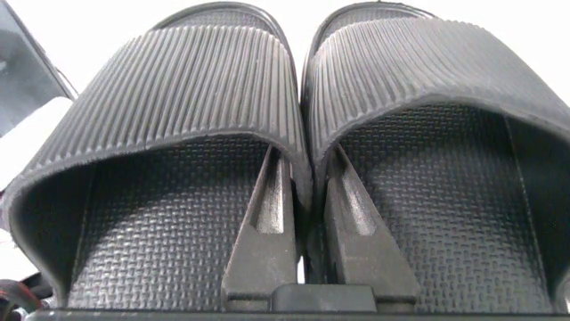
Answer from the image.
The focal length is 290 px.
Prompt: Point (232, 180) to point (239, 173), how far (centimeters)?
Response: 0.4 centimeters

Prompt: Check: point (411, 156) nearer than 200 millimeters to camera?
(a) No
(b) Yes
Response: (b) Yes

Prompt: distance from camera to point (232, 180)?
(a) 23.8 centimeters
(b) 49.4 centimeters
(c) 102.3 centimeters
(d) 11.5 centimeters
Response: (d) 11.5 centimeters

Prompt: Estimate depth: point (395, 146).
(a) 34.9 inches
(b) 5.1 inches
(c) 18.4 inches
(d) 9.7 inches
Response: (b) 5.1 inches

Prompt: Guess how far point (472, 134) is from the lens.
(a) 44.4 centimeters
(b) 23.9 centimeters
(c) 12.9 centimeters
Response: (c) 12.9 centimeters

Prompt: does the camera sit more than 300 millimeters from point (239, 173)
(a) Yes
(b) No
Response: (b) No

